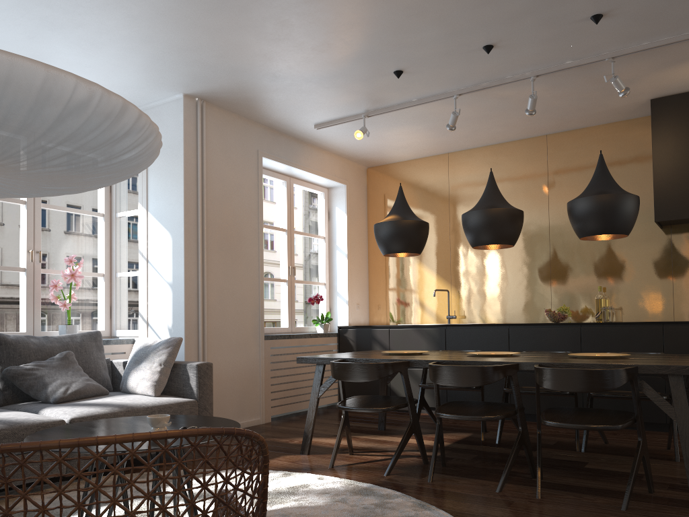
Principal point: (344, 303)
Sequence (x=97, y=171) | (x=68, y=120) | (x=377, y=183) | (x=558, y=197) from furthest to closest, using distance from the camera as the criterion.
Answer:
(x=377, y=183), (x=558, y=197), (x=97, y=171), (x=68, y=120)

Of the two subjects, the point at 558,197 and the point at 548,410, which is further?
the point at 558,197

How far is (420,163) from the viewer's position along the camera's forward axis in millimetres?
6794

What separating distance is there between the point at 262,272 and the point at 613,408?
327cm

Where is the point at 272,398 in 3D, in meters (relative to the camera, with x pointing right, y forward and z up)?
(-0.68, 5.61, -0.90)

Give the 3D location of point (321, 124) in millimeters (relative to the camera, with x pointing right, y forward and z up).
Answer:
(-217, 5575, 1671)

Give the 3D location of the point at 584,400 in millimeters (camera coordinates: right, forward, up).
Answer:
(2055, 5098, -830)

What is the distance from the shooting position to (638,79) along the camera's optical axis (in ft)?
15.3

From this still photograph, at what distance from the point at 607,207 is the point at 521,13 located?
4.29 feet

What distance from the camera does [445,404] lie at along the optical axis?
3.63 meters

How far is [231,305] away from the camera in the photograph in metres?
5.20

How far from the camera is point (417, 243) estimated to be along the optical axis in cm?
428

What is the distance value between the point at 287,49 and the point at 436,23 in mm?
1020

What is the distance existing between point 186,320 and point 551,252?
360 cm

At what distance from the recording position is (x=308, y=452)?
13.6 ft

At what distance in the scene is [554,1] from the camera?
3.51 meters

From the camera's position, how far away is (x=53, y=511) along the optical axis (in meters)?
2.90

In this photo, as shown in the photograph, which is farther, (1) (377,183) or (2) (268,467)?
(1) (377,183)

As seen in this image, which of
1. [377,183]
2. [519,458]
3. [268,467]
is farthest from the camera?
[377,183]

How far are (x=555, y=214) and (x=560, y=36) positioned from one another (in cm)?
229

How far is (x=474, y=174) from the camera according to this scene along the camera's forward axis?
643 cm

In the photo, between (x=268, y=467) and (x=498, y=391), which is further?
(x=498, y=391)

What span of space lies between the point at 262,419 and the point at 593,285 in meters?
3.40
